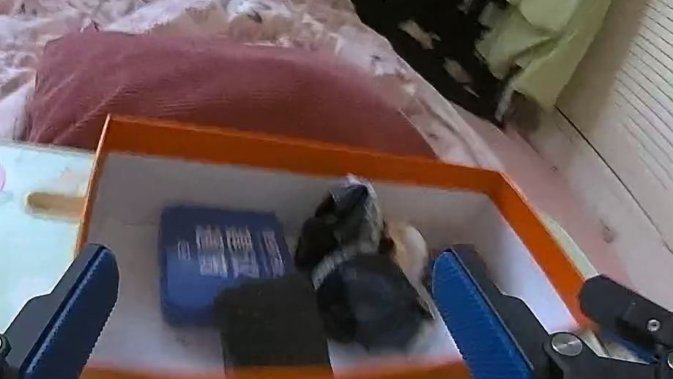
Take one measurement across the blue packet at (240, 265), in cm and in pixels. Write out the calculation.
Real span ≈ 6.1 cm
Endpoints: (159, 265), (291, 265)
Span in pixels = 291 - 159 = 132 px
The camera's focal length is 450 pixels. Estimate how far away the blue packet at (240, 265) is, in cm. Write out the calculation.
Depth = focal length × real span / span in pixels = 450 × 6.1 / 132 = 20.8 cm
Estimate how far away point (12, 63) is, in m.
0.50
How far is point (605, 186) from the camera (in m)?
0.81
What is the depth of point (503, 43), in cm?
100.0
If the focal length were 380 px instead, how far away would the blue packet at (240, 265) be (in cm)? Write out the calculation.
Depth = focal length × real span / span in pixels = 380 × 6.1 / 132 = 17.6 cm
